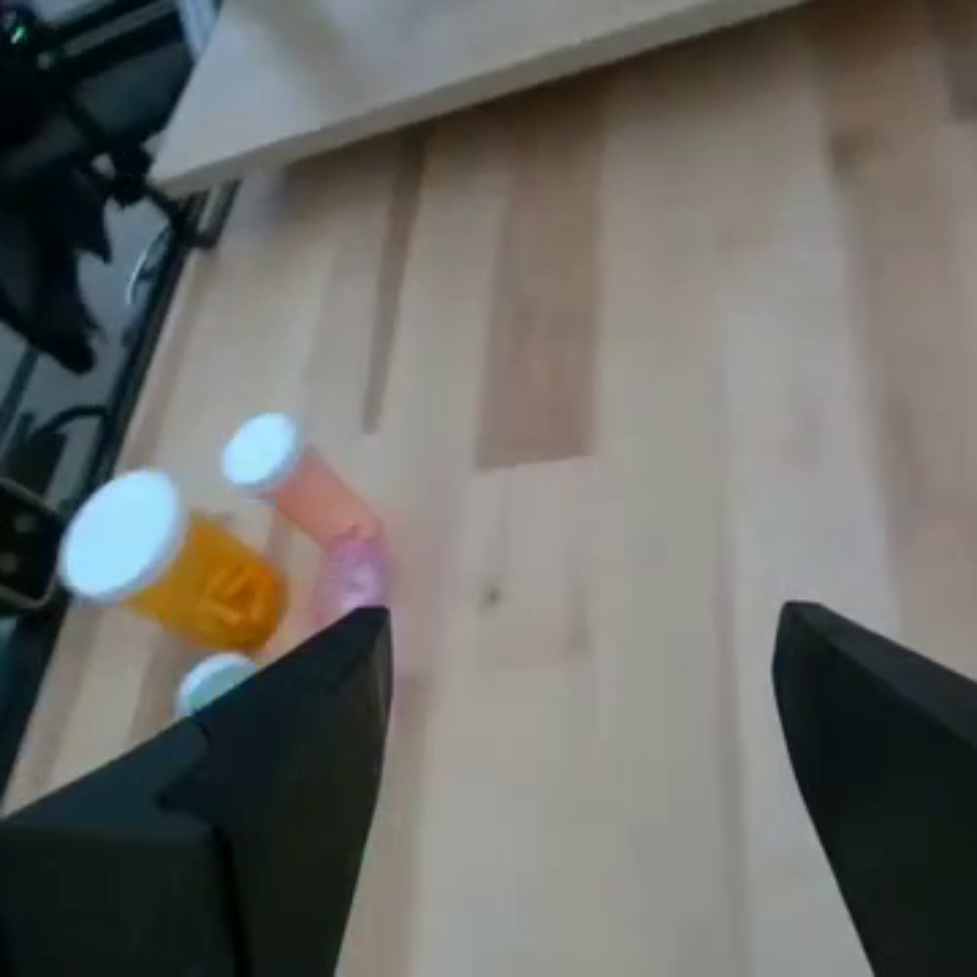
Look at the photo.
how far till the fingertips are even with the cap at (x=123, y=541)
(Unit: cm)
15.3 centimeters.
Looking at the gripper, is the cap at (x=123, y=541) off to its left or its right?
Left.
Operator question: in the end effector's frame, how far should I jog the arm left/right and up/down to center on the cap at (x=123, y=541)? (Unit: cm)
Left by 12.9 centimeters; down by 5.4 centimeters.
